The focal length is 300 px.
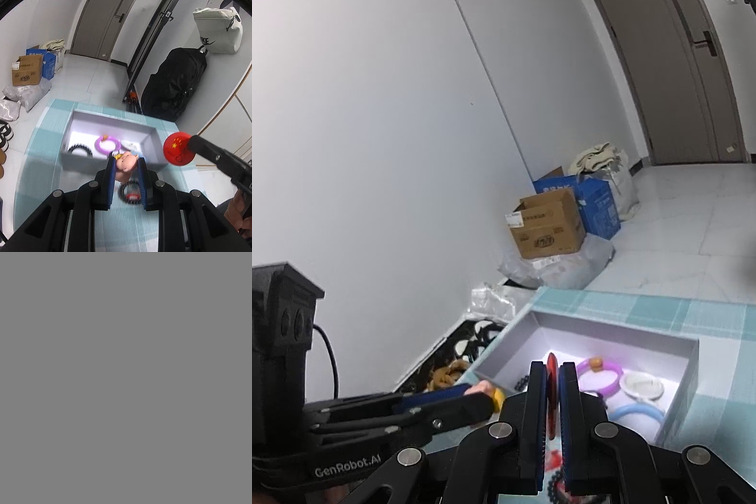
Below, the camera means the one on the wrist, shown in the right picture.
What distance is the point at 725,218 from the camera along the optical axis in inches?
44.83

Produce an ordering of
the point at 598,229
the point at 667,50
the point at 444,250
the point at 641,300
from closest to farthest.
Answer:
the point at 641,300, the point at 444,250, the point at 598,229, the point at 667,50

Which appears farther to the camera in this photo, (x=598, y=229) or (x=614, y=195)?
(x=614, y=195)

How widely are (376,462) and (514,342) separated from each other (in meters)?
0.217

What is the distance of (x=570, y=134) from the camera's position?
1.632 metres

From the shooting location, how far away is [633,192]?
61.73 inches

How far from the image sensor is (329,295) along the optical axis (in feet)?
2.756

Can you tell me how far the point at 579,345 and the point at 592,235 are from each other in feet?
3.444

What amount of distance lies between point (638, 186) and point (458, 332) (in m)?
1.588

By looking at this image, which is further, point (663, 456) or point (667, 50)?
point (667, 50)

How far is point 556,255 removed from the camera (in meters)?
1.202

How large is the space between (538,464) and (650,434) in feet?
0.606

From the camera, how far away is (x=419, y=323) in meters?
1.065

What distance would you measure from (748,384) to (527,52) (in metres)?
1.721

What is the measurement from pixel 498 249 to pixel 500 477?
1.236 m

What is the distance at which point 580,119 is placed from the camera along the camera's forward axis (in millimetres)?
1704

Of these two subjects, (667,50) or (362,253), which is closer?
(362,253)

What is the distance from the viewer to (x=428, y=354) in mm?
1066

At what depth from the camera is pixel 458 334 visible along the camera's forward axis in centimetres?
112.5

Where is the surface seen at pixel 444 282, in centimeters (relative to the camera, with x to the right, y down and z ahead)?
(-23.4, 11.4, 113.1)

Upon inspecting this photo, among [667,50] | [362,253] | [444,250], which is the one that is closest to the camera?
[362,253]

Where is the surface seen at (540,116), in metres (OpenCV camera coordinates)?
(0.168, -0.732, 1.463)

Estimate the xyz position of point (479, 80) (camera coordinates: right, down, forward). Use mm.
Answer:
(-140, -777, 1186)
